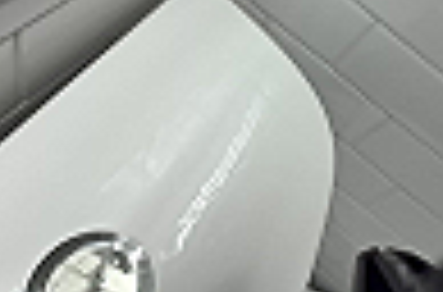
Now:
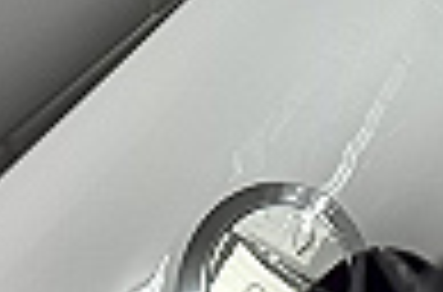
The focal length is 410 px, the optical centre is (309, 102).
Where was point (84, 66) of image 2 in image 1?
out of view
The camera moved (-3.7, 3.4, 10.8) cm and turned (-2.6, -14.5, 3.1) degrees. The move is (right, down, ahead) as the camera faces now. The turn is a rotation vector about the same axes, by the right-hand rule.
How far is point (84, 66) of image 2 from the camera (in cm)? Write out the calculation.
Match in image 1: out of view, so can't triangulate
Depth by eye ≈ 17.5 cm
